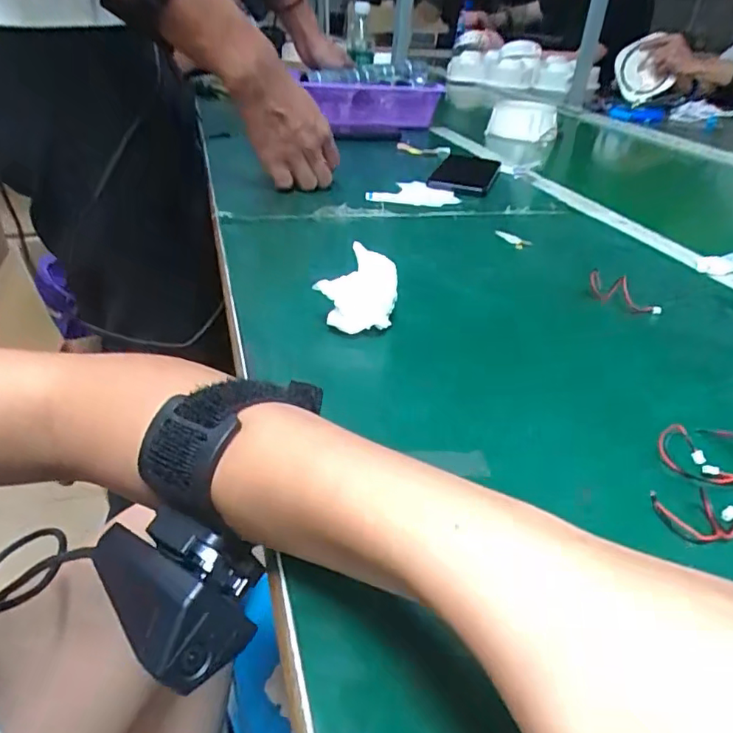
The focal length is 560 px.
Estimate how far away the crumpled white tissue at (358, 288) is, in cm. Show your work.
Endpoints: (354, 241), (354, 335)
Physical size: about 6.0 cm
Size in the image = 335 - 241 = 94 px
Distance from the camera = focal length * physical size / size in the image = 560 * 6.0 / 94 = 35.7 cm
